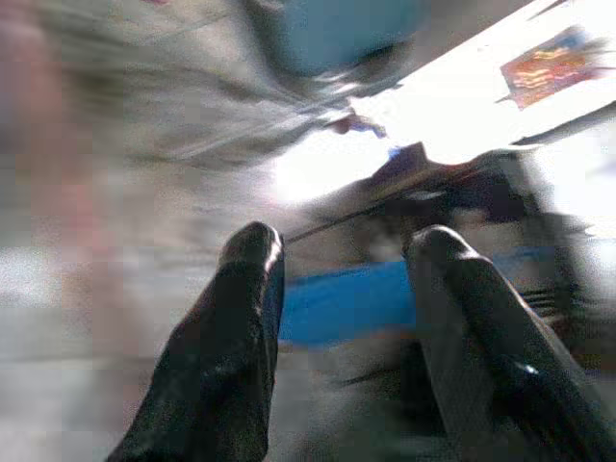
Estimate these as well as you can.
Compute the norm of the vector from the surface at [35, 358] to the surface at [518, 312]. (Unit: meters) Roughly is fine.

roughly 0.99 meters

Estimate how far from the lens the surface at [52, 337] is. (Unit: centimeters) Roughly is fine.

roughly 84 centimeters

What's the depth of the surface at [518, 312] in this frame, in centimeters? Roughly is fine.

roughly 6 centimeters

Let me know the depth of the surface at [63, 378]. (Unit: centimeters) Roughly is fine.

roughly 83 centimeters

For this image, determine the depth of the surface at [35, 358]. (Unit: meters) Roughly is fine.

roughly 0.81 meters

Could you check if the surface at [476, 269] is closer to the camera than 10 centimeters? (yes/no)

yes

